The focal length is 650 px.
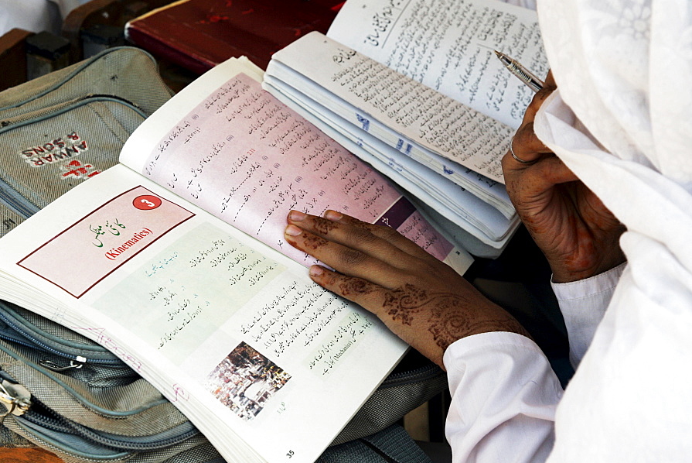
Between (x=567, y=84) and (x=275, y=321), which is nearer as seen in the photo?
(x=567, y=84)

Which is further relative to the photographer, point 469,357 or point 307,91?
point 307,91

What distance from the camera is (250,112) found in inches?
32.2

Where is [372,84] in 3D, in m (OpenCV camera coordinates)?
(0.03, -0.20, 0.87)

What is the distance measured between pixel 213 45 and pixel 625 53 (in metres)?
0.78

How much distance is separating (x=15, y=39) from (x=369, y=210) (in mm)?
637

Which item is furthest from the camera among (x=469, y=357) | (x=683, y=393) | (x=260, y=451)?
(x=469, y=357)

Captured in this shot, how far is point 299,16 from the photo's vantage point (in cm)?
120

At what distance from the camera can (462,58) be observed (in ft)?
3.17

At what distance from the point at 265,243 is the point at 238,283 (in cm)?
7

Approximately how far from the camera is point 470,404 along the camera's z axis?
2.01ft

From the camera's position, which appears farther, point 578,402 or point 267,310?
point 267,310

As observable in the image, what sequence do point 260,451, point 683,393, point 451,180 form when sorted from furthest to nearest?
1. point 451,180
2. point 260,451
3. point 683,393

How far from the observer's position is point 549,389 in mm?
629

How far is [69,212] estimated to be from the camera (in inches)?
26.5

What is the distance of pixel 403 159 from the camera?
0.79 m

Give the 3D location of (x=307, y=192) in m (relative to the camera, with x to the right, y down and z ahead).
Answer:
(-0.04, -0.05, 0.75)

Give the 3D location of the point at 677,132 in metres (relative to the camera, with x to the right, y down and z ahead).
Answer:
(0.21, -0.06, 0.41)

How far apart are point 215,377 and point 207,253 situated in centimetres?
15

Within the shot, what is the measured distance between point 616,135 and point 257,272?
1.20 ft

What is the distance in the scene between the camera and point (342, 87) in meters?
0.82

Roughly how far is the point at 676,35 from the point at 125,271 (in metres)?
0.50

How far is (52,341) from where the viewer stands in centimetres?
60
